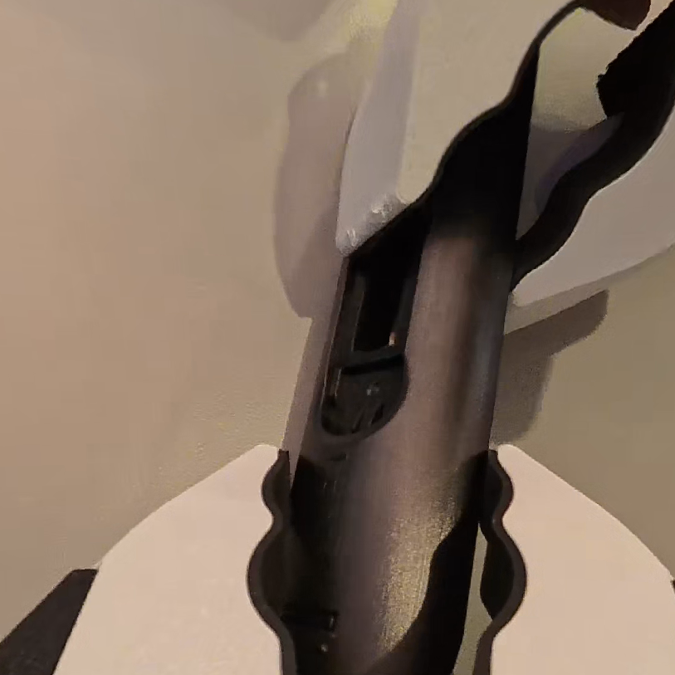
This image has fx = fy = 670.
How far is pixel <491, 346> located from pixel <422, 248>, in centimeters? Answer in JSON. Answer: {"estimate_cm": 2.5}
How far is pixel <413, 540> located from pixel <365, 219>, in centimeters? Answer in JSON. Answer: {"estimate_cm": 6.8}
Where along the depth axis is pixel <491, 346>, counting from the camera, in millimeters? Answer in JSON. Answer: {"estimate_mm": 137}
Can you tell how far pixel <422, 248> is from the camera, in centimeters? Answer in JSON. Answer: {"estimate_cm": 14.4}
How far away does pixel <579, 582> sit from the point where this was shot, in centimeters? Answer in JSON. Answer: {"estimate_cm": 8.4}
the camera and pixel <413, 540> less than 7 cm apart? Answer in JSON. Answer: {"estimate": false}
